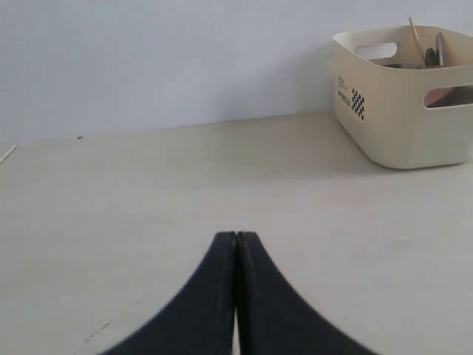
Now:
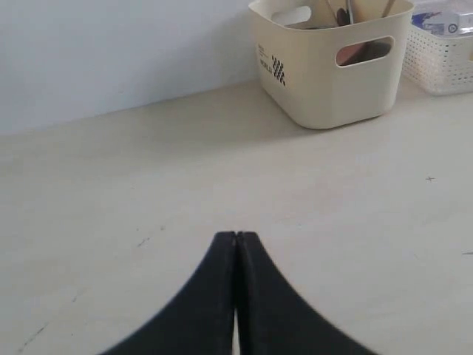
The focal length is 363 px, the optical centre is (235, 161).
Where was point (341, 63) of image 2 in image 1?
[428, 105]
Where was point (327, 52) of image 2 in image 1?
[415, 92]
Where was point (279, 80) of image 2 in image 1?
[357, 114]
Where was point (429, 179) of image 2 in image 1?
out of view
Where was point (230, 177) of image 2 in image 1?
[297, 206]
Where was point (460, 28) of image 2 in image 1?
out of view
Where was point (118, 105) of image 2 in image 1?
[194, 120]
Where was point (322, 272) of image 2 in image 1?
[388, 322]
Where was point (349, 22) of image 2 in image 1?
[438, 63]
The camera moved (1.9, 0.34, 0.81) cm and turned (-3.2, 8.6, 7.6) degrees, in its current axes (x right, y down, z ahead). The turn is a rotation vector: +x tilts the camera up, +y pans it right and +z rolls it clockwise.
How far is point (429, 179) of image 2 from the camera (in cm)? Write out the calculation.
Same point in image 1: out of view, so can't triangulate
Depth ≈ 40.4 cm
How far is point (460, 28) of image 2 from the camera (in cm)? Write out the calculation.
Same point in image 1: out of view, so can't triangulate
Depth ≈ 56.8 cm
